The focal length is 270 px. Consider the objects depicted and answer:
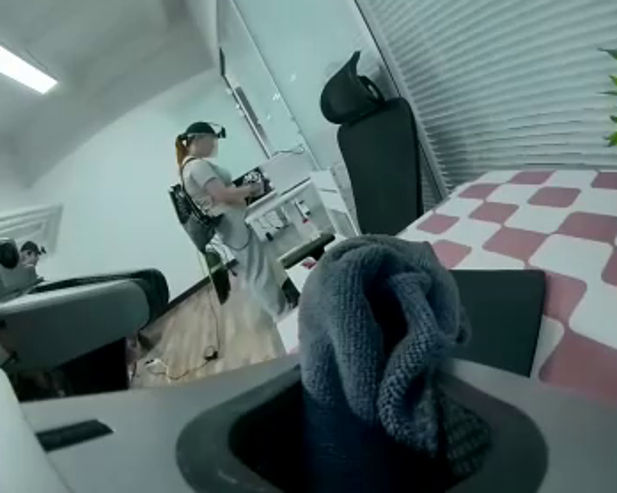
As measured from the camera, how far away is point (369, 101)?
0.638m

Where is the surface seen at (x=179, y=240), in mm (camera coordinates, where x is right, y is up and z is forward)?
(-1733, 60, 3548)

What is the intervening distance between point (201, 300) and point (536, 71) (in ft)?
12.098

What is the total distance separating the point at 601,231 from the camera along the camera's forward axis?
0.217 metres

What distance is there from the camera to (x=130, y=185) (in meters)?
3.269

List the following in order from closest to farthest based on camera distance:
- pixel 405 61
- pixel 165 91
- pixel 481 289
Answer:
pixel 481 289, pixel 405 61, pixel 165 91

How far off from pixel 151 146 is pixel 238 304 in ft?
7.705

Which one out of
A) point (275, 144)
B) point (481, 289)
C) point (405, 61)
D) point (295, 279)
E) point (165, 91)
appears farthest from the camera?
point (165, 91)

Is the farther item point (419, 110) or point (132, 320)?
point (419, 110)

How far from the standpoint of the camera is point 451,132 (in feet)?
2.074

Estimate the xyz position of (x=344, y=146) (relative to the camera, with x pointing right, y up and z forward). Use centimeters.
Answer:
(13.5, 39.3, 99.4)

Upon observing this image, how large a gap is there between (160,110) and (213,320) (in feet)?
8.829

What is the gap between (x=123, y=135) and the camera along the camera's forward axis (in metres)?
3.105

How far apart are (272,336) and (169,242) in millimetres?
2354

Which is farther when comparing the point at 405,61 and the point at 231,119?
the point at 231,119

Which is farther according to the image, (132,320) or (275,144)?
(275,144)

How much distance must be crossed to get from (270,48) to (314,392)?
1.737 meters

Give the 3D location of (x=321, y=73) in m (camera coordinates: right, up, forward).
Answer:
(0.035, 0.755, 1.033)

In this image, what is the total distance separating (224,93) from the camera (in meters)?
3.230

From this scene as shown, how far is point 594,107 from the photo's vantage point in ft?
0.849

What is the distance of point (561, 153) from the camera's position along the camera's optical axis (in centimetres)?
37.2

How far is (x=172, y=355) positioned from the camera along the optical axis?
247.0 centimetres

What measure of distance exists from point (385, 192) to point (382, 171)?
71 millimetres
